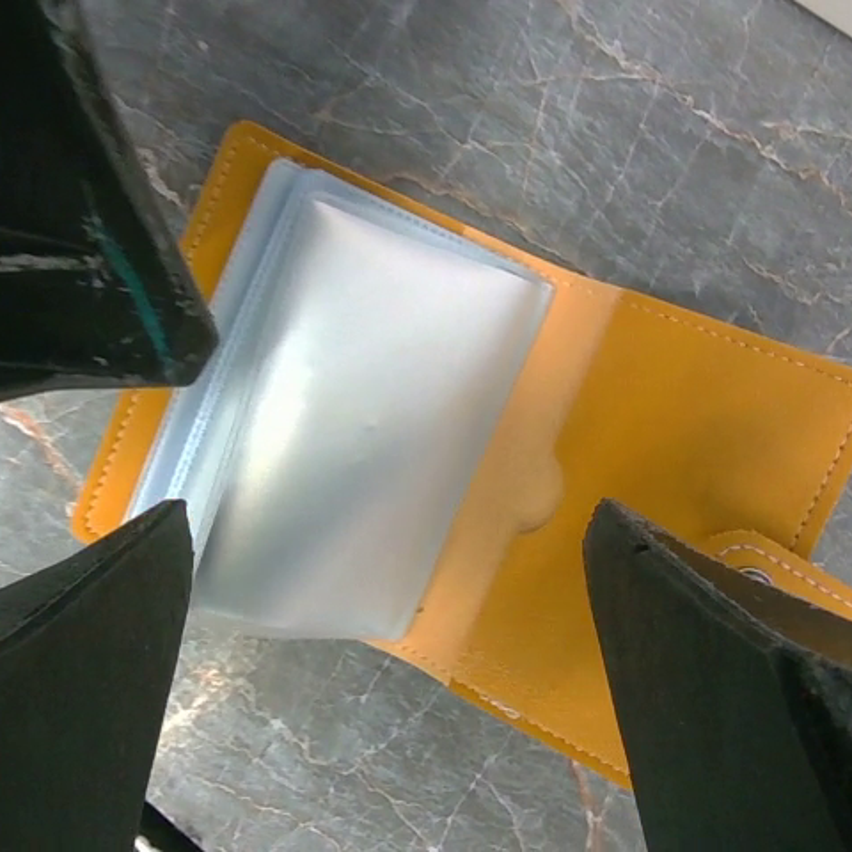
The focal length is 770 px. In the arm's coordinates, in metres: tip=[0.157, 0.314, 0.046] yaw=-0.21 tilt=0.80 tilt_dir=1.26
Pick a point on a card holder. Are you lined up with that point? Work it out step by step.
Card holder: pixel (329, 430)
Where the gripper would land if lowered vertically: (376, 489)
Offset right in the picture: about -0.010 m
Offset up in the picture: about 0.014 m
Picture right, in the arm's axes = (cos(yaw), sin(yaw)) = (cos(-0.21), sin(-0.21)) = (0.978, -0.208)
Picture up, in the arm's axes = (-sin(yaw), cos(yaw)) = (0.208, 0.978)
Move = offset right * picture right + offset up * picture up = -0.010 * (0.978, -0.208) + 0.014 * (0.208, 0.978) = (-0.007, 0.016) m
Target = tip + move = (0.157, 0.314) + (-0.007, 0.016) = (0.150, 0.330) m
Length of the move = sqrt((-0.007)^2 + 0.016^2) = 0.017 m
Lined up (within 0.02 m)? 0.017 < 0.02, so yes
